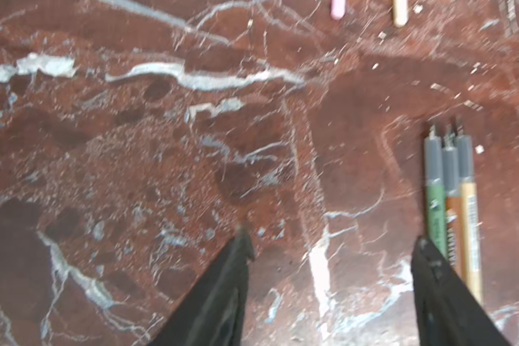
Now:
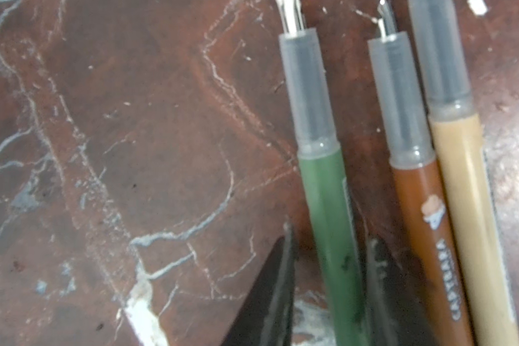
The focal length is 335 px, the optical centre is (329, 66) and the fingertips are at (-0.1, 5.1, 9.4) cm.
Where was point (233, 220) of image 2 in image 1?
[379, 212]
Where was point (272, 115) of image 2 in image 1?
[405, 167]
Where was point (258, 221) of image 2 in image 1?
[390, 215]
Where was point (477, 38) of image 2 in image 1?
[477, 159]
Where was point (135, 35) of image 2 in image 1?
[353, 117]
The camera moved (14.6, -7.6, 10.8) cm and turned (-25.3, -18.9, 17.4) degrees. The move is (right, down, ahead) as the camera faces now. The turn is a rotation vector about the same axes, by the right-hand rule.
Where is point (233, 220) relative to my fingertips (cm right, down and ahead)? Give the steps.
Match in image 1: (379, 212)
Lens distortion: small
Corrected for the turn = (379, 212) rotated by (25.3, 18.9, -17.4) degrees = (516, 25)
Parallax in x = 516 - 233 = 283 px
Pixels from centre = 516 - 329 = 187 px
Depth = (focal length × move right - pixels from centre × move ahead) / parallax = (335 × 14.6 - 187 × 10.8) / 283 = (4891 - 2019.6) / 283 = 2871.4 / 283 = 10.1 cm
Right of the camera ≈ -2.9 cm
Down from the camera ≈ 4.4 cm
From the fingertips = (right, down, depth) - fingertips = (-2.9, 4.4, 10.1) - (-0.1, 5.1, 9.4) = (-2.8, -0.7, 0.7) cm
Would the fingertips close on that exact spot? maybe
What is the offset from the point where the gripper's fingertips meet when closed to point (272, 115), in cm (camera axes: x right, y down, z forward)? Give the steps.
Match in image 1: (405, 167)
Lens distortion: small
Corrected for the turn = (405, 167) rotated by (25.3, 18.9, -17.4) degrees = (541, -29)
Parallax in x = 541 - 272 = 269 px
Pixels from centre = 541 - 329 = 212 px
Depth = (focal length × move right - pixels from centre × move ahead) / parallax = (335 × 14.6 - 212 × 10.8) / 269 = (4891 - 2289.6) / 269 = 2601.4 / 269 = 9.7 cm
Right of the camera = (x - centre x) × depth / focal length = (272 - 329) × 9.7 / 335 = -1.7 cm
Down from the camera = (y - centre y) × depth / focal length = (115 - 66) × 9.7 / 335 = 1.4 cm
From the fingertips = (right, down, depth) - fingertips = (-1.7, 1.4, 9.7) - (-0.1, 5.1, 9.4) = (-1.6, -3.7, 0.3) cm
Would the fingertips close on that exact spot? no
